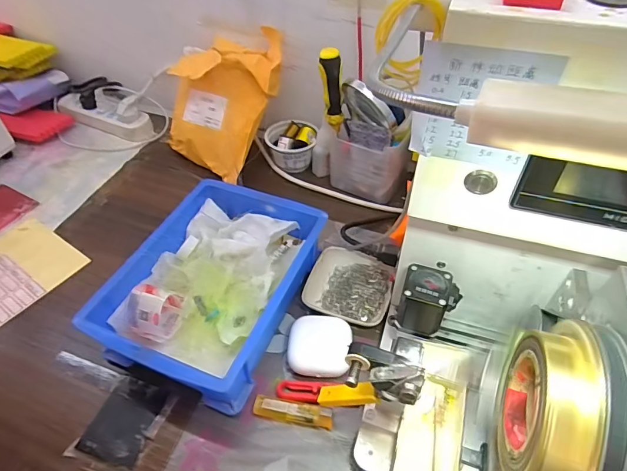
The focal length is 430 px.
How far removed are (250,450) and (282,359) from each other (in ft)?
0.313

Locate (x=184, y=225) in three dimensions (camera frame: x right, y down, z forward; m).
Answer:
(-0.160, -0.012, 0.528)

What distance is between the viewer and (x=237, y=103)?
64.1cm

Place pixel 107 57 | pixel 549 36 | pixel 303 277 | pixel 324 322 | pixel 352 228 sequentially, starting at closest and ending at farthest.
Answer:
1. pixel 549 36
2. pixel 324 322
3. pixel 303 277
4. pixel 352 228
5. pixel 107 57

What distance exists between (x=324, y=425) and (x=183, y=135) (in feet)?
1.606

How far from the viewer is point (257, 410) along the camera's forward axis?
0.419 metres

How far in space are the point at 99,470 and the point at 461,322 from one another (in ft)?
1.267

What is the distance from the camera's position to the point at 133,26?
75.9 cm

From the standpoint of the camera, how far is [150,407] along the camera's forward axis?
0.423m

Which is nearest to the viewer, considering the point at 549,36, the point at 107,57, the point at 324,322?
the point at 549,36

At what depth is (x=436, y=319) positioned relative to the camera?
0.403 m

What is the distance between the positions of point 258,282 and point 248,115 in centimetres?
28.5

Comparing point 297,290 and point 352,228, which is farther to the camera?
point 352,228

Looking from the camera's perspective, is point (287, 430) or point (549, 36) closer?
point (549, 36)

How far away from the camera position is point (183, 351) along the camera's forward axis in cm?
44.5

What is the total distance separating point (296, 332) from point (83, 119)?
0.586 metres

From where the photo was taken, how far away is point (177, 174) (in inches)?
27.24

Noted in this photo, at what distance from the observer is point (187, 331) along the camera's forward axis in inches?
18.07

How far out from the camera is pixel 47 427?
0.424m

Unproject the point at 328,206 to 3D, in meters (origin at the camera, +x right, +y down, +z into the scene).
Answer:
(0.023, -0.044, 0.639)

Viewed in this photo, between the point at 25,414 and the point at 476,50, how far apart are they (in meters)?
0.519

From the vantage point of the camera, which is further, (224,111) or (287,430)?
(224,111)

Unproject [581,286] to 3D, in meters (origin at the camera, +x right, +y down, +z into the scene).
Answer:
(0.216, 0.041, 0.344)
